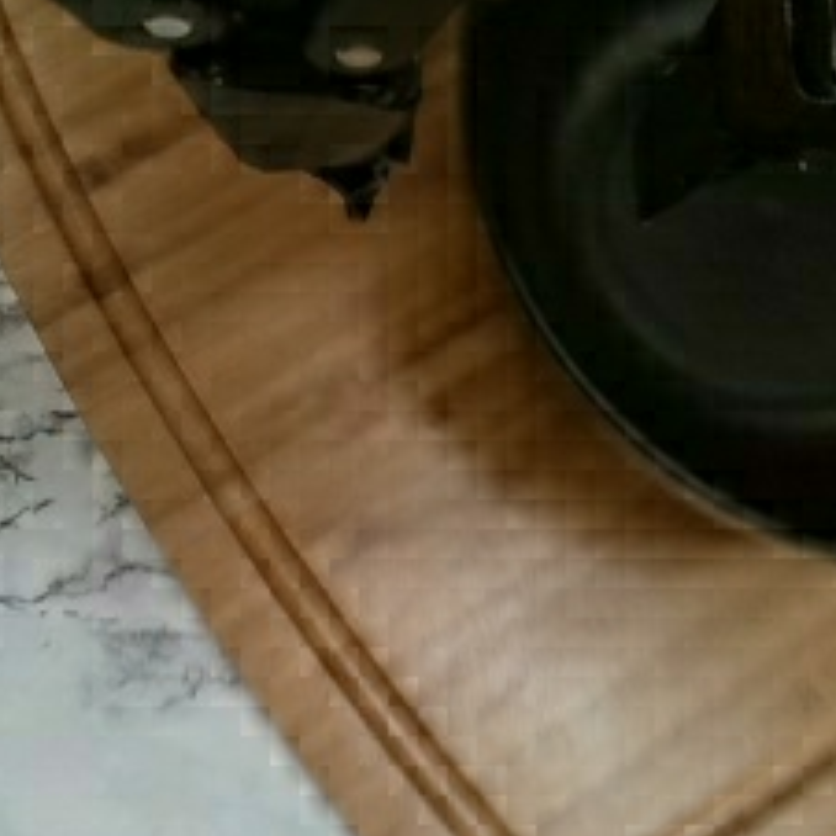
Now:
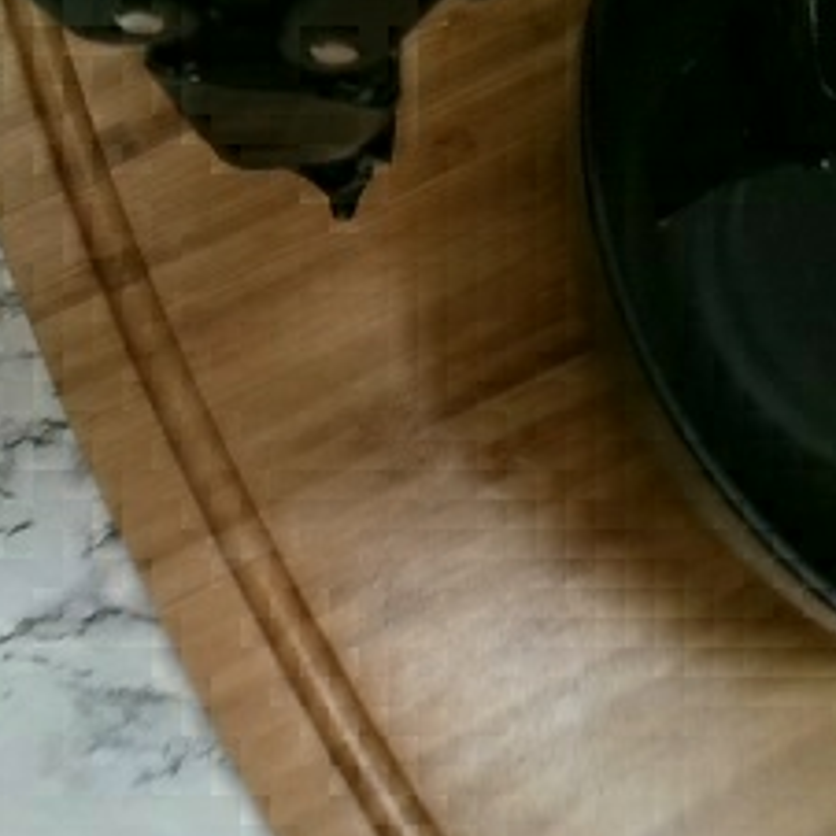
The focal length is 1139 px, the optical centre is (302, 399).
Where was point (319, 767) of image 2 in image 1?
[314, 674]
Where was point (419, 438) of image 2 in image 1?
[371, 396]
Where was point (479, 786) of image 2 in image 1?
[445, 676]
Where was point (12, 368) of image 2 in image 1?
[21, 371]
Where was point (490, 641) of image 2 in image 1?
[443, 557]
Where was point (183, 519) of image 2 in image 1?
[181, 483]
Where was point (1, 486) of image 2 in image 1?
[23, 471]
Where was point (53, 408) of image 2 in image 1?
[61, 402]
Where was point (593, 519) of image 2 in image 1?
[519, 450]
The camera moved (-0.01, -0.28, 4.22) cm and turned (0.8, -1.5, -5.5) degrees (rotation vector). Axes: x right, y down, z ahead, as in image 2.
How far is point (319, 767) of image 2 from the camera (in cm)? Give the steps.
In image 1: (314, 674)
Lens distortion: small
Without the rotation = (314, 674) rotated by (-0.8, 1.5, 5.5) degrees = (317, 692)
Shift in y = 692 − 767 = -75 px
Pixels from centre = 692 − 399 = 293 px
Depth = (focal length × move down − pixels from centre × move ahead) ÷ shift = (1139 × (-0.28) − 293 × 4.22) ÷ (-75) = (-318.92 − 1236.46) ÷ (-75) = -1555.38 ÷ (-75) = 20.7 cm
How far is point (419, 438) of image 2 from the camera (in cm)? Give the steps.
In image 1: (371, 396)
Lens distortion: small
Without the rotation = (371, 396) rotated by (-0.8, 1.5, 5.5) degrees = (400, 420)
Shift in x = 400 − 419 = -19 px
Pixels from centre = 400 − 302 = 98 px
Depth = (focal length × move right − pixels from centre × move ahead) ÷ shift = (1139 × (-0.01) − 98 × 4.22) ÷ (-19) = (-11.39 − 413.56) ÷ (-19) = -424.95 ÷ (-19) = 22.4 cm
